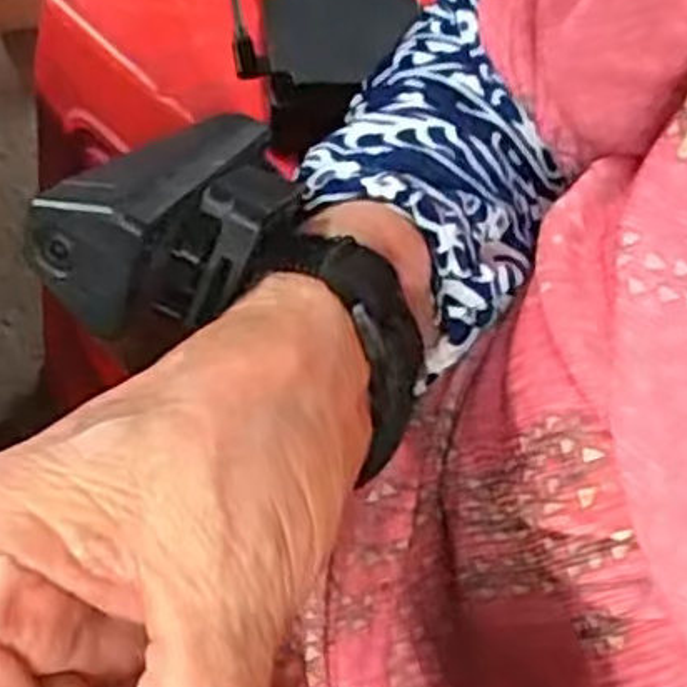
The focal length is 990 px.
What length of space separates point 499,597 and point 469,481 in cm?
3.3

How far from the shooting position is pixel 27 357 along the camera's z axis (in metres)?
1.026

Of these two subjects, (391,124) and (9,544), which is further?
(391,124)

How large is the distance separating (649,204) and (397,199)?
0.064 meters

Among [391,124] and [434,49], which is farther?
[434,49]

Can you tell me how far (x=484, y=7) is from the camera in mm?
322

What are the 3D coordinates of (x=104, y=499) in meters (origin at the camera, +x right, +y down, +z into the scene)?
(-0.041, 0.027, 0.167)

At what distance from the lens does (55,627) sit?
165mm

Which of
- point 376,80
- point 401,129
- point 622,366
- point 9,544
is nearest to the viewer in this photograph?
point 9,544

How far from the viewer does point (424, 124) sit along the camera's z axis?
295 mm

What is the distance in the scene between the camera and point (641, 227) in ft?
0.728

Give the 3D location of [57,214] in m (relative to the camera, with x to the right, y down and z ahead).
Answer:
(-0.062, -0.028, 0.209)

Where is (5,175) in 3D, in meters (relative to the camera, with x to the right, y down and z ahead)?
(-0.401, -0.199, 1.139)

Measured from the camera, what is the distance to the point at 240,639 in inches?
6.13

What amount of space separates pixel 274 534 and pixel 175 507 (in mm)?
17

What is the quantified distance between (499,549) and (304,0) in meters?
0.332

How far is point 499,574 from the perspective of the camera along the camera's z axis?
10.01 inches

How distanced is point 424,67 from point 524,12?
0.036m

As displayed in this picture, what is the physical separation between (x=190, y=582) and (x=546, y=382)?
109 millimetres

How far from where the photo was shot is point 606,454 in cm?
21.6

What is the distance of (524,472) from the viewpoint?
0.796ft

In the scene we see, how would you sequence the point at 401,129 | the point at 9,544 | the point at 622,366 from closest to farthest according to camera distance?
the point at 9,544 < the point at 622,366 < the point at 401,129

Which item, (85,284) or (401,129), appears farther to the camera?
(401,129)
